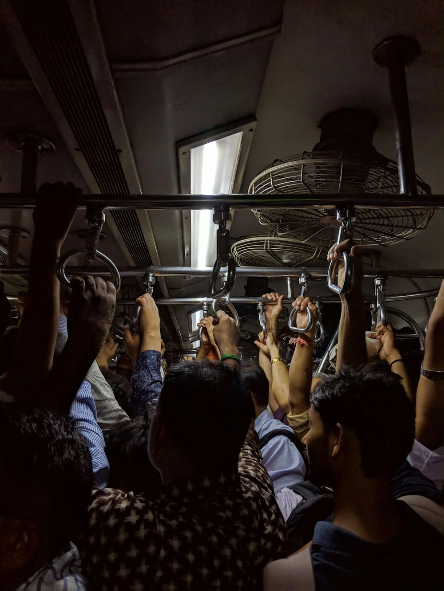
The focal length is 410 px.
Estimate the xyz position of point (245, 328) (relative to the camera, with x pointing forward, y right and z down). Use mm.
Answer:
(4527, 258, 364)

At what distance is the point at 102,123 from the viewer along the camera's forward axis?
1232 mm

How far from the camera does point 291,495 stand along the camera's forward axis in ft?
5.05

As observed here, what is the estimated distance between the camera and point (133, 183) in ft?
5.18

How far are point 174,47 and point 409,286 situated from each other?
291cm

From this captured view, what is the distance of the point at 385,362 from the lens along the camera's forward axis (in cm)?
214

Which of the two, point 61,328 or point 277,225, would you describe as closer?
point 61,328

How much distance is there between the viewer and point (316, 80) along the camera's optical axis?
1.38m

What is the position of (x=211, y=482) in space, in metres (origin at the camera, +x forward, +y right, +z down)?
(0.99, -0.03, 0.45)

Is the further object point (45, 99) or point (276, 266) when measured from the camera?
point (276, 266)

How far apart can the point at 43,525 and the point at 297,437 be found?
143 centimetres

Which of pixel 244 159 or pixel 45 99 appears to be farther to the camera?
pixel 244 159

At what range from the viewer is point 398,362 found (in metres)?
2.12

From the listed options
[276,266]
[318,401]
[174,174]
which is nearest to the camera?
[318,401]

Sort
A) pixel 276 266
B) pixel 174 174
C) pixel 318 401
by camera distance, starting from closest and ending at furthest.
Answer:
1. pixel 318 401
2. pixel 174 174
3. pixel 276 266

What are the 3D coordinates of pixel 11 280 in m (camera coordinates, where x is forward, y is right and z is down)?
(3.25, -1.67, -0.12)

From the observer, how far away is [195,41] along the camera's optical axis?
1030mm

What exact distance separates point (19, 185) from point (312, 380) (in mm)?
1866

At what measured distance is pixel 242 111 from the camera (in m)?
1.39

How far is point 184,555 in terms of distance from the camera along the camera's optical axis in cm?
85

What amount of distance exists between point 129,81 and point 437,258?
8.09 ft

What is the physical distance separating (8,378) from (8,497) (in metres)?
0.27

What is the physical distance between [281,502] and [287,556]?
15.3 inches
